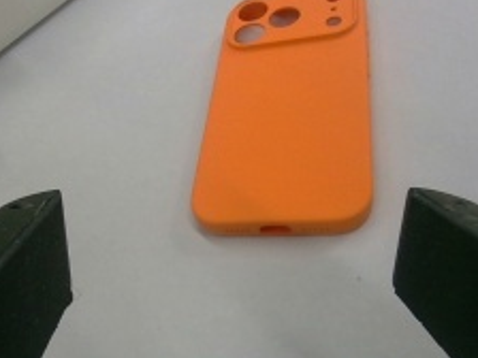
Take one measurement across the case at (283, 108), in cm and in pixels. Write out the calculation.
Physical size ≈ 7.3 cm
Edges: (210, 108), (370, 108)
Size in pixels = 370 - 210 = 160 px
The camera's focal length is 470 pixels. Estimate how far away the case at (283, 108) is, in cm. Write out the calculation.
Distance from the camera = focal length × physical size / size in pixels = 470 × 7.3 / 160 = 21.4 cm
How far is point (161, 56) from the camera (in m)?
0.281
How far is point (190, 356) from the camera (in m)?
0.174
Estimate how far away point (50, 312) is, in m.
0.094
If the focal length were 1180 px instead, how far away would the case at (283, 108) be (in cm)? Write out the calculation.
Distance from the camera = focal length × physical size / size in pixels = 1180 × 7.3 / 160 = 53.8 cm
